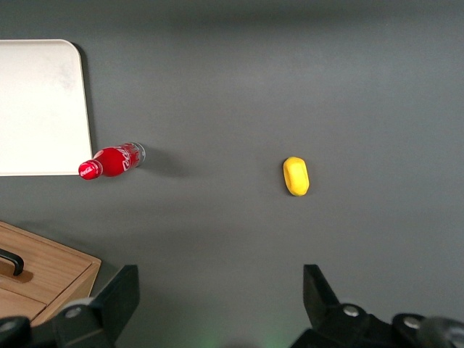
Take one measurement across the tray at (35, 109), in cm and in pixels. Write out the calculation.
True span ≈ 27.3 cm
Opposite edges: (44, 40), (46, 175)
Apparent span = sqrt((46 - 44)^2 + (175 - 40)^2) = 135 px
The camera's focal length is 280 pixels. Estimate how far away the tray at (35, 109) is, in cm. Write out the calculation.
Distance from the camera = focal length * true span / apparent span = 280 * 27.3 / 135 = 56.6 cm
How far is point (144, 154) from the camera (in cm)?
58.9
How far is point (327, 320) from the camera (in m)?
0.093
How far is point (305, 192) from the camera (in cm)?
57.2
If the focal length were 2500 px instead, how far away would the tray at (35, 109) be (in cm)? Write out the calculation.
Distance from the camera = focal length * true span / apparent span = 2500 * 27.3 / 135 = 505.6 cm
